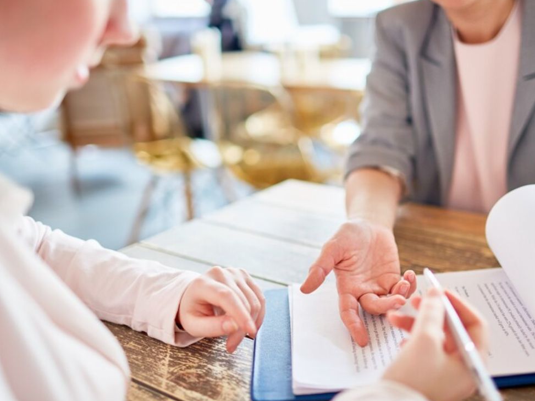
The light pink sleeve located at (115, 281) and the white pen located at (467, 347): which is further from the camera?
light pink sleeve
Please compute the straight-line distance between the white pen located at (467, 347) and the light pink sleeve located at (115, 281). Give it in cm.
39.1
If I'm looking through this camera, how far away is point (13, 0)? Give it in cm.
65.6
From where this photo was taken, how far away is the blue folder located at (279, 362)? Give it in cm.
83.9
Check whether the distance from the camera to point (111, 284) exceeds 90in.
No
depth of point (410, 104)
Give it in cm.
140.3
